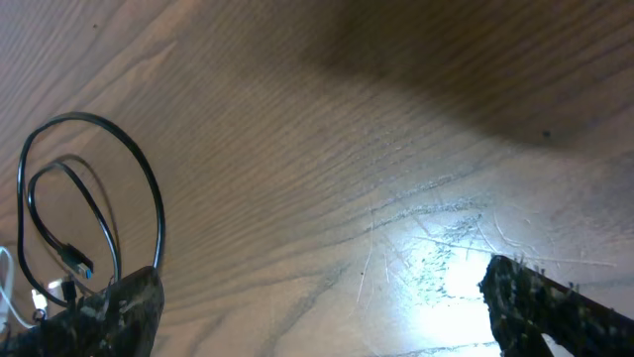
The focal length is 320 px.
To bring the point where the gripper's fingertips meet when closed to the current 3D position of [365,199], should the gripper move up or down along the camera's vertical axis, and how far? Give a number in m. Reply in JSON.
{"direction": "up", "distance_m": 0.022}

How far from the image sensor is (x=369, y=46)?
162mm

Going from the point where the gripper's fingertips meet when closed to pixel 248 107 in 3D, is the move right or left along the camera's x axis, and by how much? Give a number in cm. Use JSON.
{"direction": "left", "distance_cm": 4.0}

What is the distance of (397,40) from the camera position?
0.511 feet

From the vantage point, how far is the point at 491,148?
0.149m

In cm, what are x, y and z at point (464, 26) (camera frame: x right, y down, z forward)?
(6.7, -6.8, 14.3)

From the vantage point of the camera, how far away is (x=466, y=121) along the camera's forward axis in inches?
5.95

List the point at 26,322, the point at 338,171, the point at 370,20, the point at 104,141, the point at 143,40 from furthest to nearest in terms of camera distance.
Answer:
the point at 26,322, the point at 104,141, the point at 143,40, the point at 338,171, the point at 370,20

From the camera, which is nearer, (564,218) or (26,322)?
(564,218)

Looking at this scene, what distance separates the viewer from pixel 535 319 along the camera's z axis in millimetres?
74

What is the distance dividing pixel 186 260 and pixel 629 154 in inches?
10.55

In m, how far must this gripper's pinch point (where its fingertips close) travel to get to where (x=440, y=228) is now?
0.097

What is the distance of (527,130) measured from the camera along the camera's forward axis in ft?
0.465

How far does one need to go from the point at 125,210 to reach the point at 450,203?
25.2 cm

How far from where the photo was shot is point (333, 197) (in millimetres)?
188

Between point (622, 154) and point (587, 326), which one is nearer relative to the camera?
point (587, 326)

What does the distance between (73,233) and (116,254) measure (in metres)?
0.063

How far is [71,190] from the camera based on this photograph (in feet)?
0.966

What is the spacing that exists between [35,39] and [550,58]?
1.209 feet

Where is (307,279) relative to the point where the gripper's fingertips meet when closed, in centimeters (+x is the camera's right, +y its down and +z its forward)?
(-0.4, 3.1, 11.2)

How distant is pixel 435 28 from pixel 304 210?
12.0 centimetres

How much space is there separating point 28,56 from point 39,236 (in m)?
0.183

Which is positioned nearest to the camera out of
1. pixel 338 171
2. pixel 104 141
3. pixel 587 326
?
pixel 587 326

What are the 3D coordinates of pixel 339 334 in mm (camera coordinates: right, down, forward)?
(16, 101, 206)

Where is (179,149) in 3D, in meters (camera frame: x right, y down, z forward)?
(-0.096, -0.020, 0.229)

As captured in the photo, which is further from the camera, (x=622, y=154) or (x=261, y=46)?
(x=261, y=46)

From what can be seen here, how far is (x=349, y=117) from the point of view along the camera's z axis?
0.174 m
